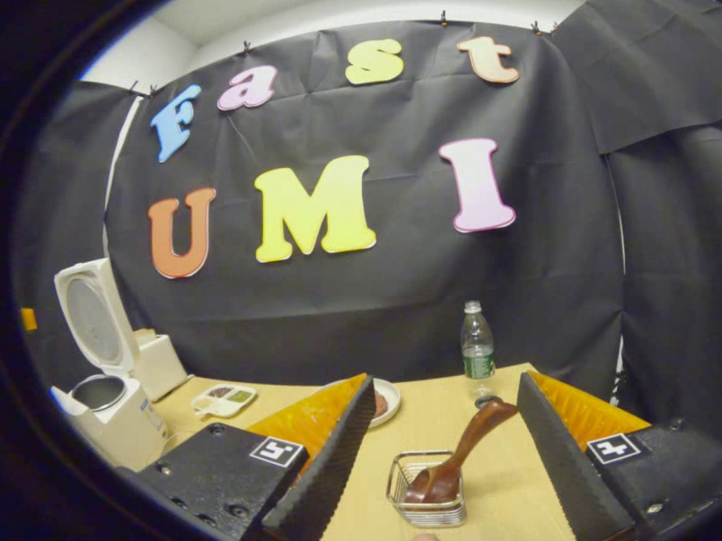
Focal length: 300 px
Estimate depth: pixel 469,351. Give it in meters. 0.495 meters, roughly.
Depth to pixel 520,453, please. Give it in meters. 0.290 meters from the camera.
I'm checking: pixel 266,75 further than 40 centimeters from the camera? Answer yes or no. Yes
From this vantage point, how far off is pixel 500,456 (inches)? The depth is 11.8 inches.
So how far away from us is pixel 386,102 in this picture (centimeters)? Looks like 73.9 centimeters.
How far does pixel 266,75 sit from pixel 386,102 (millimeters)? About 490 millimeters, straight-line.
